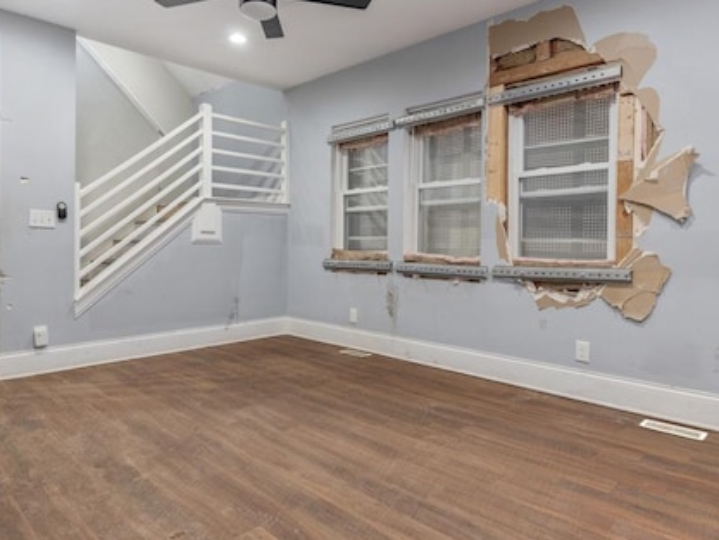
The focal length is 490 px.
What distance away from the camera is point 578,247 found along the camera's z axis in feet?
11.0

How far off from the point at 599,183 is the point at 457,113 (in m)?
1.18

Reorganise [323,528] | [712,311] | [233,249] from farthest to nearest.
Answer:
[233,249] > [712,311] > [323,528]

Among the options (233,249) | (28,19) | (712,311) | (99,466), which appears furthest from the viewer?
(233,249)

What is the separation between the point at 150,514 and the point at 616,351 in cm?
272

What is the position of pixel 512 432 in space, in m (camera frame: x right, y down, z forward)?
(0.82, 0.87, 2.72)

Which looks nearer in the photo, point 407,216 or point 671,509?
point 671,509

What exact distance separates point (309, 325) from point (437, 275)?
5.42 ft

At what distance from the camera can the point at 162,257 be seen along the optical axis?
4.37 meters

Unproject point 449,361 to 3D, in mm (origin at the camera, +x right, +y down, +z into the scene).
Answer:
(696, 715, 3951)

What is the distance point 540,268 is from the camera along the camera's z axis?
11.2ft

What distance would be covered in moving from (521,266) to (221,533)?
8.55 feet

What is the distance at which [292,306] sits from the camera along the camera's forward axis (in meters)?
5.30

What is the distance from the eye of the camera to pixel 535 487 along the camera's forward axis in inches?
83.1

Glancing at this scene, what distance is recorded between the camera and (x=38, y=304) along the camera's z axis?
3.65 meters

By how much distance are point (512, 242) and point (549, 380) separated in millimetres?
978

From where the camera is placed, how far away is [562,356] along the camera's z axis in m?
3.36

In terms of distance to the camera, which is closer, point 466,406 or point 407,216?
point 466,406

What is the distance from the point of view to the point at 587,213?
10.8 feet

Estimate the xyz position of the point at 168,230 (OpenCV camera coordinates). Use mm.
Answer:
(-1756, -365, 4403)

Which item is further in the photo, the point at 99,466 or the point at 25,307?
the point at 25,307

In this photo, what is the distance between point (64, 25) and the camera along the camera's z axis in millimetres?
3599

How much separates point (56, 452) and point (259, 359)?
198 cm
